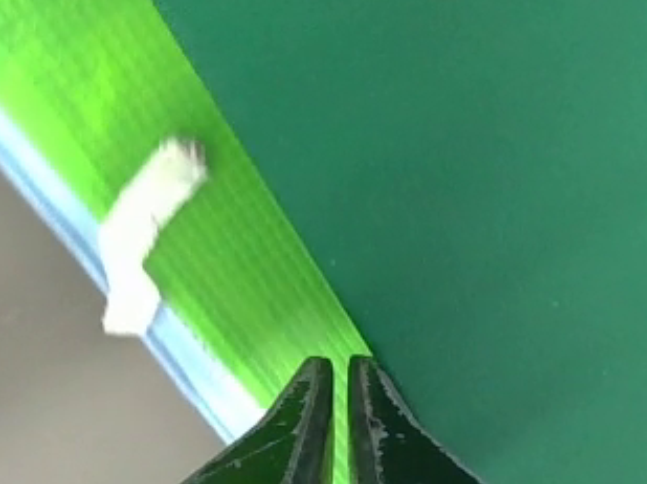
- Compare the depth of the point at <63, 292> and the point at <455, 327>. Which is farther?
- The point at <63, 292>.
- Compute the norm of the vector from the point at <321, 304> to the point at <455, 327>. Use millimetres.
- 40 millimeters.
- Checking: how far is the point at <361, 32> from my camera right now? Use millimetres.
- 135 millimeters.
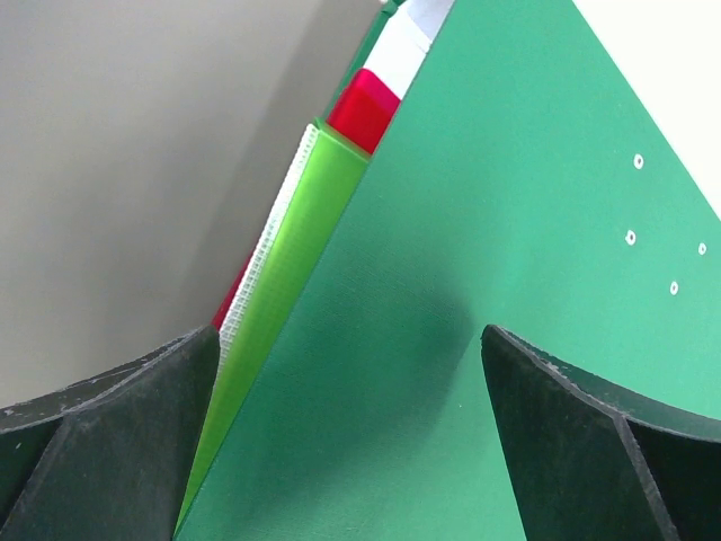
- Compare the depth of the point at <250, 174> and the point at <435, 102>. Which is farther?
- The point at <250, 174>.
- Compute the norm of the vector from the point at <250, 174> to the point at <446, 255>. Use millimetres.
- 85 millimeters.
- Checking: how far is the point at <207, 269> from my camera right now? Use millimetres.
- 169 millimeters.
